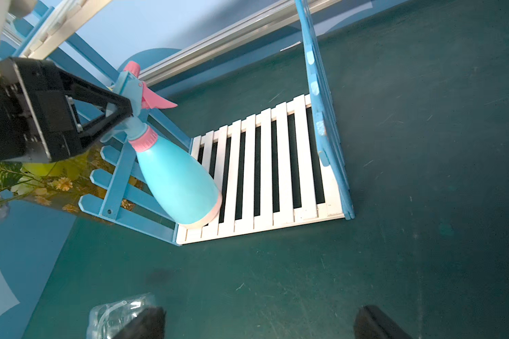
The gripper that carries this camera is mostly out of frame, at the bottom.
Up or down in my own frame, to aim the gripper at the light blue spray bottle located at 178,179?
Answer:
Shift down.
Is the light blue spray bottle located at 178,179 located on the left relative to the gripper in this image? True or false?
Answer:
true
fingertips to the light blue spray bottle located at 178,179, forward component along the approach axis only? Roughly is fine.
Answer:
Estimated 22 centimetres.
